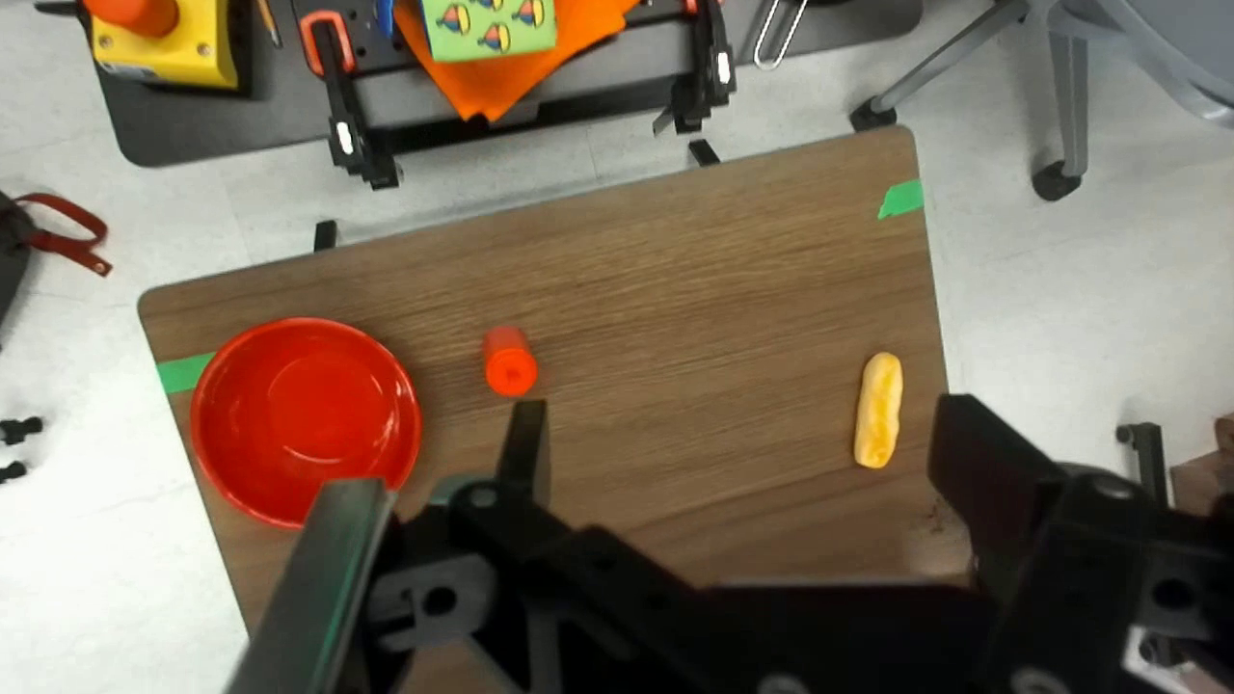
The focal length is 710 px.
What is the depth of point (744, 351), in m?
0.600
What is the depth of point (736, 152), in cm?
130.3
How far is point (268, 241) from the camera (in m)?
1.192
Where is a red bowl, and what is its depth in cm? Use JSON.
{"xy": [306, 408], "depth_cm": 55.4}
